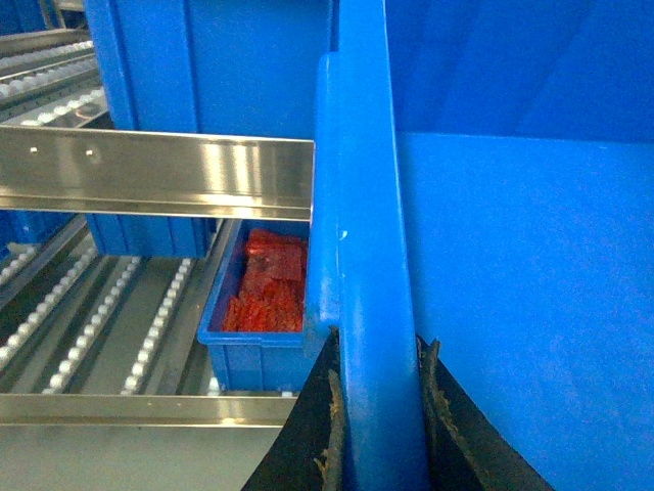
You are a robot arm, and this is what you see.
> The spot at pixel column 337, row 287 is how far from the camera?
Approx. 92 millimetres.
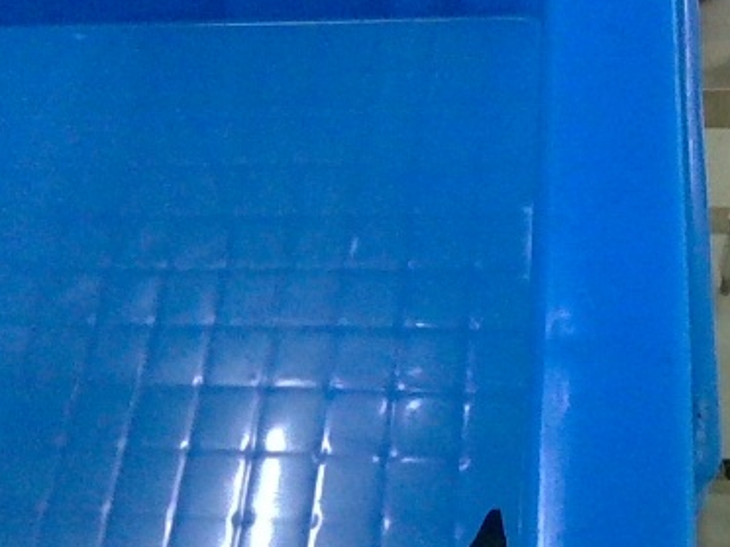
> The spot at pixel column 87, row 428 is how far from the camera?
Approx. 257 millimetres.
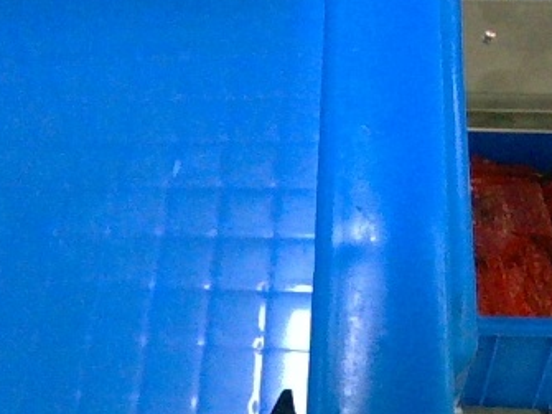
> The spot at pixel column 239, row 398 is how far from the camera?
Approx. 236 millimetres.
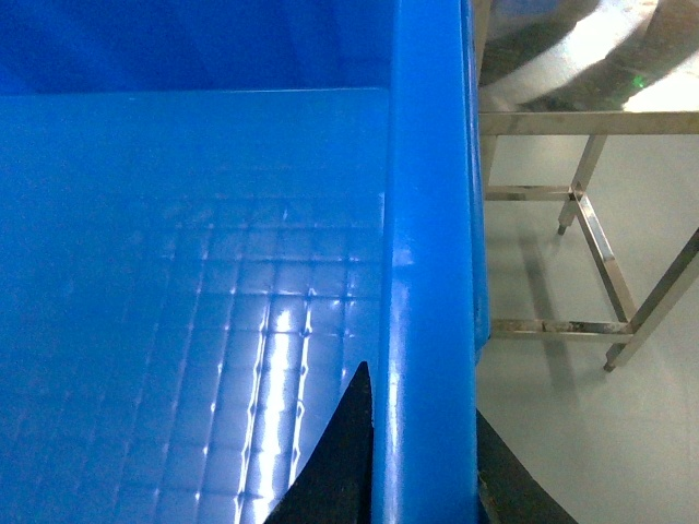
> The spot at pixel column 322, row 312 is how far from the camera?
Approx. 247 millimetres.
